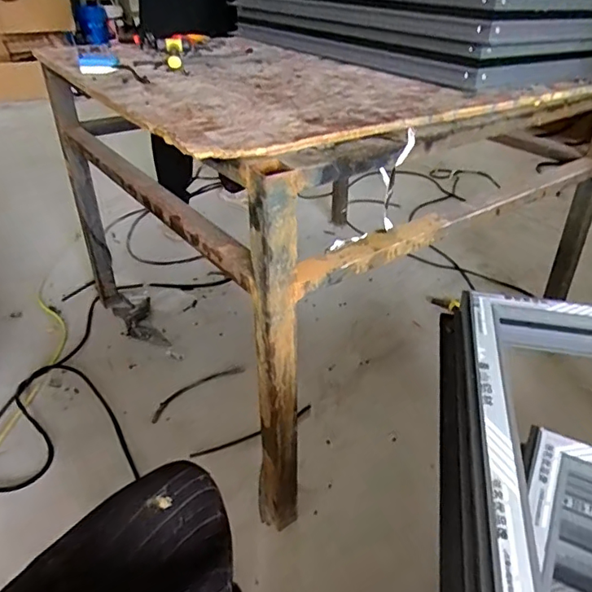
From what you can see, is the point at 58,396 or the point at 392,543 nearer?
the point at 392,543

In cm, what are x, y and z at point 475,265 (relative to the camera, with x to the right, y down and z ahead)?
(67.0, -11.2, 188.7)

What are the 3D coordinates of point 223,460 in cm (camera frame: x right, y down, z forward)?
(-15.7, 36.0, 116.2)

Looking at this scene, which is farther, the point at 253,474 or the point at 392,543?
the point at 253,474

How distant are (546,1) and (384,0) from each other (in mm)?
337

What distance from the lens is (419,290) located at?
1719 mm

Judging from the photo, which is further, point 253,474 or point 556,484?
point 253,474

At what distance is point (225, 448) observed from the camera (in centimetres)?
118.7

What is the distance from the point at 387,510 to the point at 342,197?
4.134ft

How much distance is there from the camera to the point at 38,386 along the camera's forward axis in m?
1.309

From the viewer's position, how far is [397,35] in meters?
1.108

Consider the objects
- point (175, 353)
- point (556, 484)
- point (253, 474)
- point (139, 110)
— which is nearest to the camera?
point (556, 484)

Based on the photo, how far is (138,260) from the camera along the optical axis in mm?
1826

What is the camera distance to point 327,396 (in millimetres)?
1313

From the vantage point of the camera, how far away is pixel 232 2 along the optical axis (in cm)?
145.2

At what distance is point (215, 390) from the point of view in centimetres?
133.2

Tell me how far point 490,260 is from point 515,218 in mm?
177

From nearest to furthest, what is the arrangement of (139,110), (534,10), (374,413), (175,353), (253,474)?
(139,110), (534,10), (253,474), (374,413), (175,353)

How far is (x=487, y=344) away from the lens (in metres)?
0.641

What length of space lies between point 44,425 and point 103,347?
0.909 ft

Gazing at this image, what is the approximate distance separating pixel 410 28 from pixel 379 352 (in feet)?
2.717

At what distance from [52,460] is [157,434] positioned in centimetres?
21.7

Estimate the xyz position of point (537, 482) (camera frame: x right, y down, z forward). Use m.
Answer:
(0.267, 0.206, 0.566)
